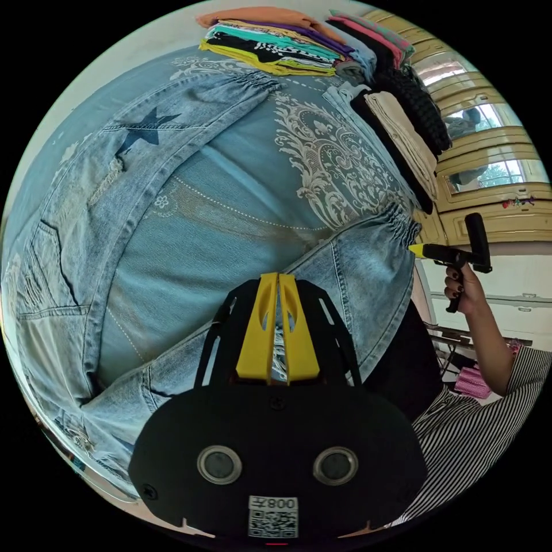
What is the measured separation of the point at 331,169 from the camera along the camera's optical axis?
26.0 centimetres

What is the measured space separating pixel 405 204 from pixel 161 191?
22.54 inches

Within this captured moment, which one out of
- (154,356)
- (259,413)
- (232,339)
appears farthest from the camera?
(154,356)

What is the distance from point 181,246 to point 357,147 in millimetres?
444

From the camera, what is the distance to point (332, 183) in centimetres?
26.1

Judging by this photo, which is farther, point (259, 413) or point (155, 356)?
point (155, 356)

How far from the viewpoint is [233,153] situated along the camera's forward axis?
0.198 meters

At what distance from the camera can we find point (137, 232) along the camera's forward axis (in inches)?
6.39

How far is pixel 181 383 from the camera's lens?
7.51 inches

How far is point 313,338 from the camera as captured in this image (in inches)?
2.99

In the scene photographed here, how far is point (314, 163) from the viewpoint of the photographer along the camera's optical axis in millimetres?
247

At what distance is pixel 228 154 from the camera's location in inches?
7.72

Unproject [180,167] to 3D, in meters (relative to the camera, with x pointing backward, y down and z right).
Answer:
(-0.174, -0.165, -0.142)

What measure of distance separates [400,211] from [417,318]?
0.921 ft

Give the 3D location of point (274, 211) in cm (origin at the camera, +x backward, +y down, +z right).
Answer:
(-22.5, -10.2, -0.5)

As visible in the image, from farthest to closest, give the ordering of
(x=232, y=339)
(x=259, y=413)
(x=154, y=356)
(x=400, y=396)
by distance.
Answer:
(x=400, y=396), (x=154, y=356), (x=232, y=339), (x=259, y=413)

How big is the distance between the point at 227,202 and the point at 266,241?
7.8 cm

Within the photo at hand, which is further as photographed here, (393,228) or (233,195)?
(393,228)

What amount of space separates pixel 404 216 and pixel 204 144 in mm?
486

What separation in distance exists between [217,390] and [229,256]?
0.586ft

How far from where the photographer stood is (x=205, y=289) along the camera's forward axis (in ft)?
0.647

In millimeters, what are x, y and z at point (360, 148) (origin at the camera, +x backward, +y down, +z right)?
(-293, -333, 208)

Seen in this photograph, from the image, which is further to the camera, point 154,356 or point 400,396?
point 400,396
